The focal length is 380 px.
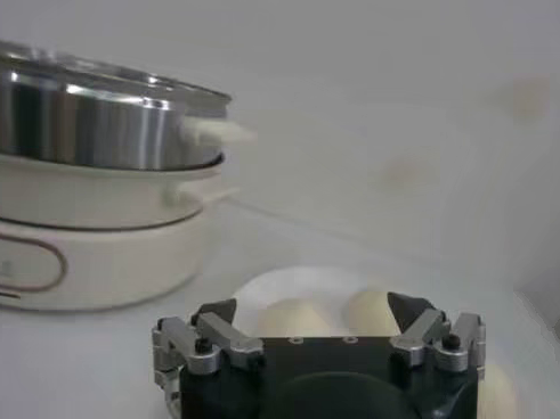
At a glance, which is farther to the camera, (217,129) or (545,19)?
(545,19)

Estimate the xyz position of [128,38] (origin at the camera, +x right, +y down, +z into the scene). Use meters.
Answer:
(-0.298, -0.338, 0.756)

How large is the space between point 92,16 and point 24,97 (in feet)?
2.098

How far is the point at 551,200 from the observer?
588 millimetres

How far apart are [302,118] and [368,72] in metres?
0.136

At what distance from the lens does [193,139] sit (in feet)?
1.067

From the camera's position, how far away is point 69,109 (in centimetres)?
26.1

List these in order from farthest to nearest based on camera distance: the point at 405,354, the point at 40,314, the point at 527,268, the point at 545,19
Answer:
the point at 527,268, the point at 545,19, the point at 40,314, the point at 405,354

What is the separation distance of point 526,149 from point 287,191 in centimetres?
40.2

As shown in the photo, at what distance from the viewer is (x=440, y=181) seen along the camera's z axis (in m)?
0.625

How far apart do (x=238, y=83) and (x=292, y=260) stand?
342 mm

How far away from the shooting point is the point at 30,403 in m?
0.260

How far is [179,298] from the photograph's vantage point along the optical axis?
41.5 cm

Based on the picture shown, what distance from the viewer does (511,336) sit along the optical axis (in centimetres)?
50.7

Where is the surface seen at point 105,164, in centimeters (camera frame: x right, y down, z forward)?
(-12.9, -3.3, 28.3)

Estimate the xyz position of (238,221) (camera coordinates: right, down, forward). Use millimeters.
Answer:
(-72, 22, 672)

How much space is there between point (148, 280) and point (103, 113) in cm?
15.5

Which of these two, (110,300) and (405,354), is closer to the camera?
(405,354)

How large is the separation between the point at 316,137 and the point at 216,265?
0.299m

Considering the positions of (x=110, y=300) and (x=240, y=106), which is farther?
(x=240, y=106)

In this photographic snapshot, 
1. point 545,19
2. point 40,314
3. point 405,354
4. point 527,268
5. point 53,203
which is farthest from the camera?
point 527,268

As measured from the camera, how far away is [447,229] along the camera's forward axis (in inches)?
25.09

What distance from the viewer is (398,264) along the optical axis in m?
0.666
